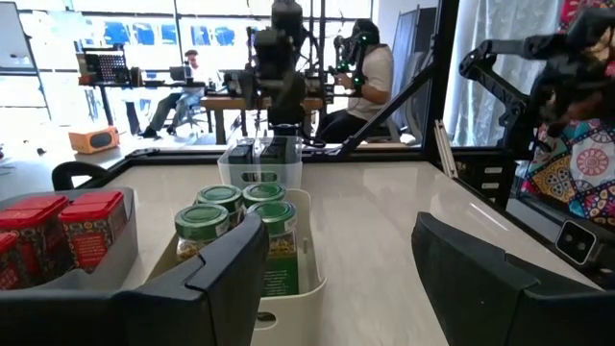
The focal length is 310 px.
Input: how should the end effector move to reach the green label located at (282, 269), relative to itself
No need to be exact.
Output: left by 36 mm, then down by 122 mm, then forward by 145 mm
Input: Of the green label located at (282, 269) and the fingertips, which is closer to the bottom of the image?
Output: the green label located at (282, 269)
